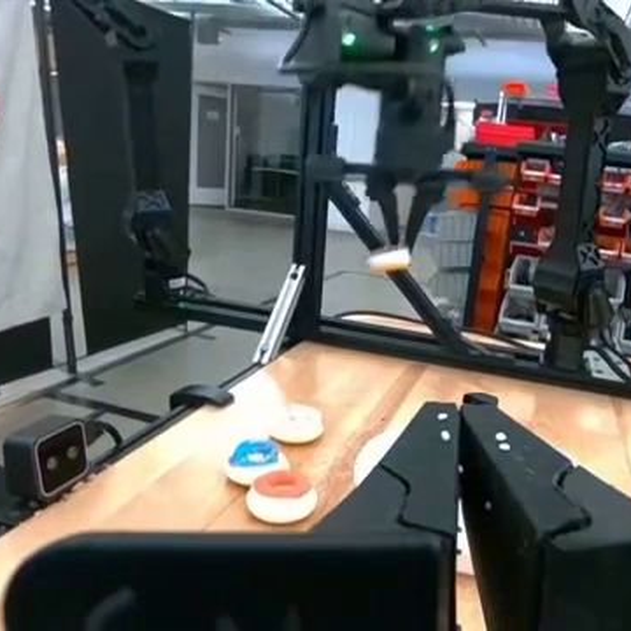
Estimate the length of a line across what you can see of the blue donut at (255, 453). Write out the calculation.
Real size ≈ 3.6 cm
Opposite edges: (233, 453), (279, 453)
Size in the image = 279 - 233 = 46 px
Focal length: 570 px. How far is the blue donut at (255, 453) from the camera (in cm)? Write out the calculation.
Distance = focal length × real size / size in the image = 570 × 3.6 / 46 = 44.6 cm
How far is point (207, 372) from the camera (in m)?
2.85
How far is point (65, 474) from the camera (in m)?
0.41
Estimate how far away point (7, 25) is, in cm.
223.4
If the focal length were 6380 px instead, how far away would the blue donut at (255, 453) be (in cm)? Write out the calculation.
Distance = focal length × real size / size in the image = 6380 × 3.6 / 46 = 499.3 cm
